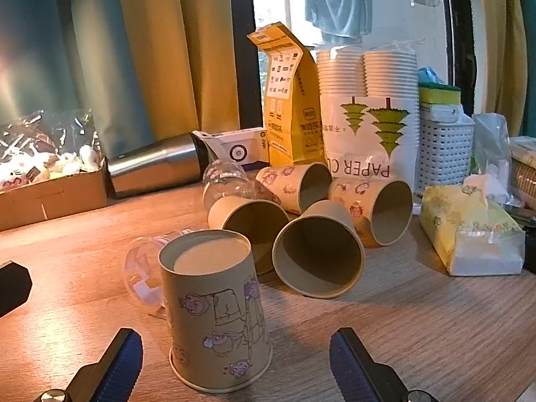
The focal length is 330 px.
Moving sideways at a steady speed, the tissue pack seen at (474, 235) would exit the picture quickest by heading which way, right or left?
Right.
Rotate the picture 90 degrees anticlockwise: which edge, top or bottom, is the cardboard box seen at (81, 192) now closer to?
Bottom.
